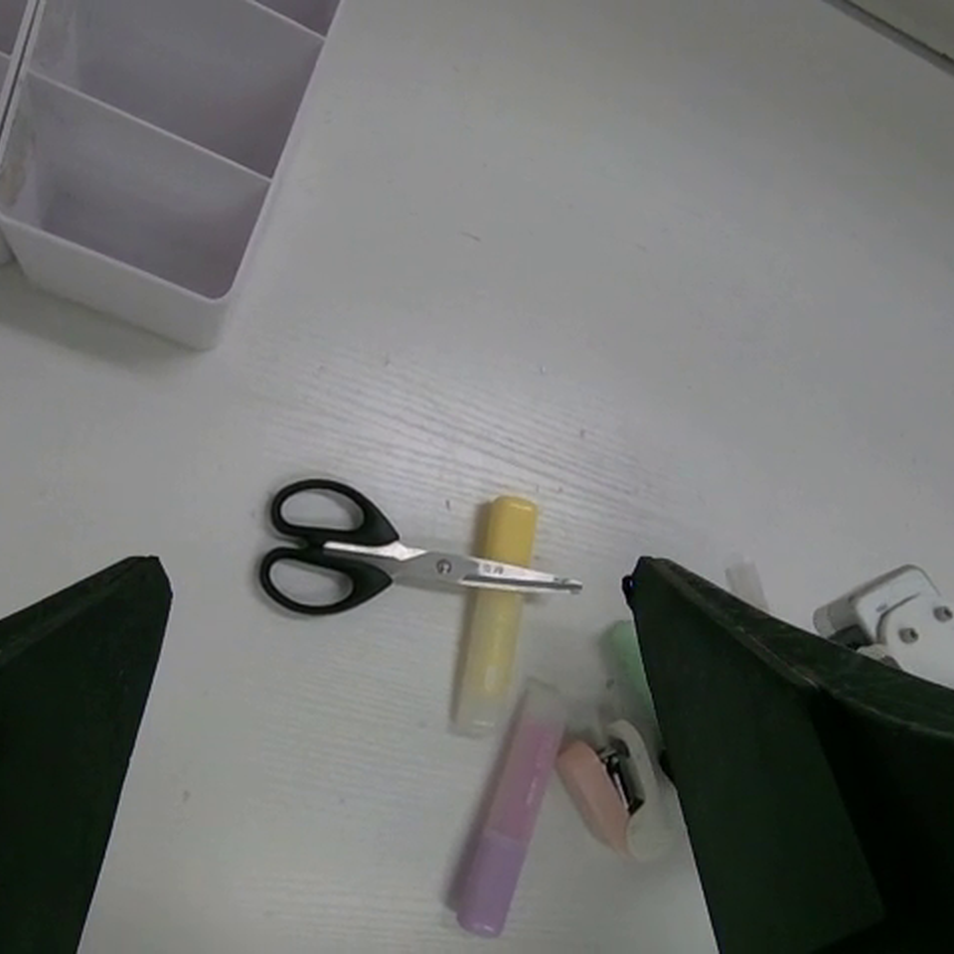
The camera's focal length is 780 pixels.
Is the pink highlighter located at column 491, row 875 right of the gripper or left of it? right
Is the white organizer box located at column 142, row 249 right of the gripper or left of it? left
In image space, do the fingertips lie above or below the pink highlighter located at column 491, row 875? above
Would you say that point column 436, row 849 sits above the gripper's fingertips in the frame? no
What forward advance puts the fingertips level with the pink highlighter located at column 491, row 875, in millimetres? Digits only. 7
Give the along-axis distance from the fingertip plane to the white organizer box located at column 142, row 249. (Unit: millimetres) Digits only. 233
